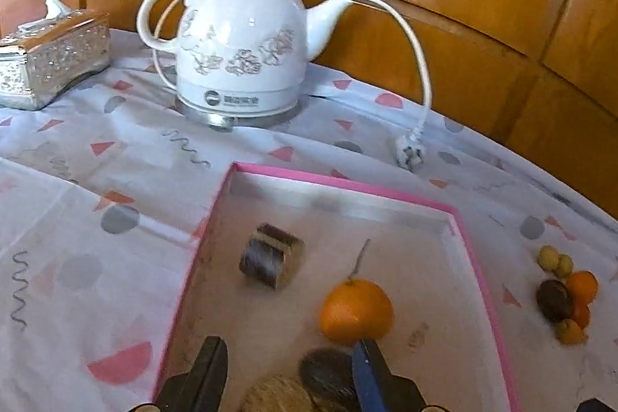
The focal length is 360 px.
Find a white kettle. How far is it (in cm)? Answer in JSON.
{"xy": [242, 40], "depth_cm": 29.5}
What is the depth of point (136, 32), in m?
0.502
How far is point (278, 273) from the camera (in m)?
0.204
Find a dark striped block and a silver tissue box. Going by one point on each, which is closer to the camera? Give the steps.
Dark striped block: at (271, 255), depth ~ 20.4 cm
Silver tissue box: at (48, 60), depth ~ 33.0 cm
Comparison: 20.4 < 33.0
Closer: dark striped block
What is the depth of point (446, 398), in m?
0.186
